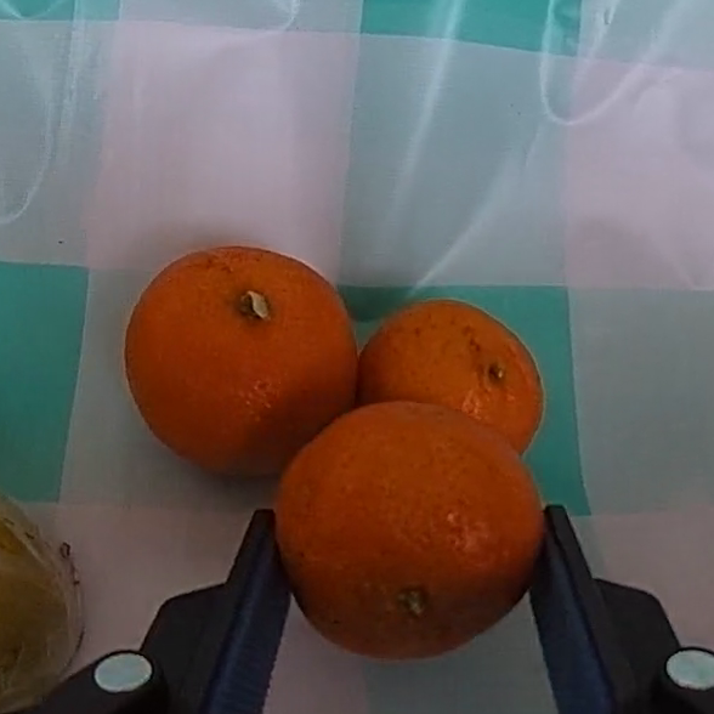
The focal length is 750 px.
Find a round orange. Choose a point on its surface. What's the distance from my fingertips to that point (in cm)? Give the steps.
Where the fingertips would meet: at (412, 542), depth ~ 13.1 cm
Round orange: at (237, 340), depth ~ 12.8 cm
Forward = object depth - fingertip depth = 12.8 - 13.1 = -0.3 cm
Right of the fingertips ~ -3.1 cm
Down from the fingertips ~ -3.6 cm
Distance = sqrt(forward**2 + right**2 + down**2) = sqrt((-0.3)**2 + (-3.1)**2 + (-3.6)**2) = 4.8 cm
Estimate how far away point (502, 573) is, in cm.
10.7
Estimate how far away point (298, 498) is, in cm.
10.9
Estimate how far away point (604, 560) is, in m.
0.158
